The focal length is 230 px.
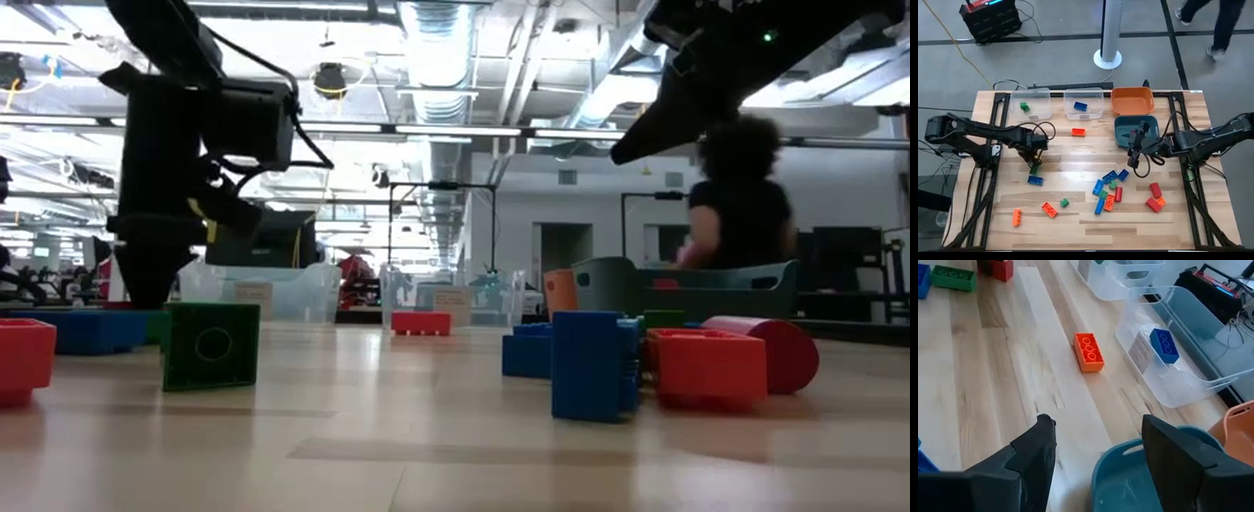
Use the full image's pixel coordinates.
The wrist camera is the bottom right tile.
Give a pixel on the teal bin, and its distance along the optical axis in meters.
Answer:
(1143,477), 0.273 meters

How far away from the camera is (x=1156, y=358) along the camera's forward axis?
0.33m

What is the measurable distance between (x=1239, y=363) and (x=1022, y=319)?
35.5 cm

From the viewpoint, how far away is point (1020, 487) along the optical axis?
0.201ft

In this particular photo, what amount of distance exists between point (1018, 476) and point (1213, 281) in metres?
2.29

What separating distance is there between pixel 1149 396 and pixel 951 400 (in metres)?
0.27

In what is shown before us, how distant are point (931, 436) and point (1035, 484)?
22.7 centimetres

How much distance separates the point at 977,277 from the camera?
42.2 centimetres

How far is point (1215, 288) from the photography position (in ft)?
6.01

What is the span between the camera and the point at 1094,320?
1.420 ft

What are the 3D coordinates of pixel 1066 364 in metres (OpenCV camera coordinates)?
(-0.030, -0.033, 0.352)

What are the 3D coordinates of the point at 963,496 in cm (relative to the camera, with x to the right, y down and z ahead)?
(-2.0, 1.8, 3.6)

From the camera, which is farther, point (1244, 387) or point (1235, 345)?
point (1244, 387)

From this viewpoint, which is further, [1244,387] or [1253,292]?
[1253,292]

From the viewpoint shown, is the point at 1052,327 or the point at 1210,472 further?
the point at 1052,327

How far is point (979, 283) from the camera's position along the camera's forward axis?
16.27 inches

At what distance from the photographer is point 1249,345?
227.5 centimetres

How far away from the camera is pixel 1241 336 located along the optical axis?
2336mm
